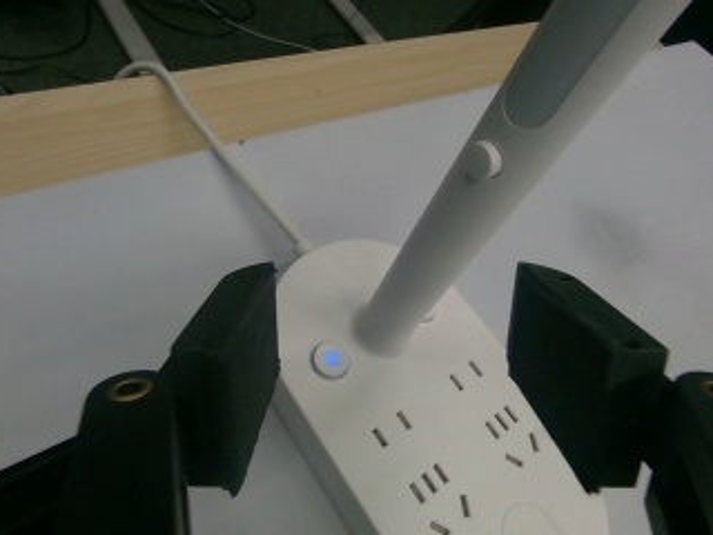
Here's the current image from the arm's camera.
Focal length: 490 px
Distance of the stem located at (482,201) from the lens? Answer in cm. 13.0cm
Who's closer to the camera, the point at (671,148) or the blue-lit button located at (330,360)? the blue-lit button located at (330,360)
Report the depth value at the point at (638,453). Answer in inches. 2.9in
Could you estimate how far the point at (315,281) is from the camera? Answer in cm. 21.9cm
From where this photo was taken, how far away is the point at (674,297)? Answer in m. 0.327m
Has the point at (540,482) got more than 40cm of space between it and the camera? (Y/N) N
